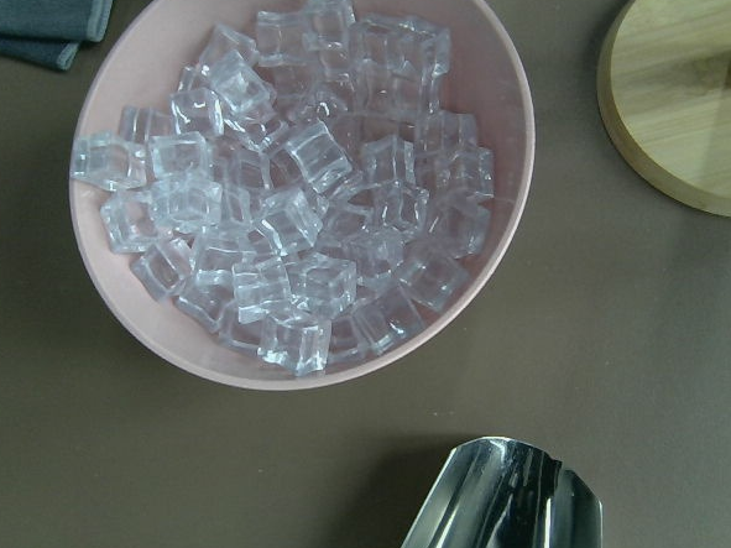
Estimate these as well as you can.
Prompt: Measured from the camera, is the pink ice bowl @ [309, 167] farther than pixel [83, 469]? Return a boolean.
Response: false

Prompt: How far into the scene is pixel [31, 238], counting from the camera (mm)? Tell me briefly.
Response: It's roughly 369 mm from the lens.

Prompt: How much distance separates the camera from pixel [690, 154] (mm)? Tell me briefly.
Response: It's about 293 mm away.

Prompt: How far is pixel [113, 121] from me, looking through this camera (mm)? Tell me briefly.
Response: Roughly 273 mm.

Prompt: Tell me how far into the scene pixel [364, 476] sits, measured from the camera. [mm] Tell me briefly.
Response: About 302 mm.

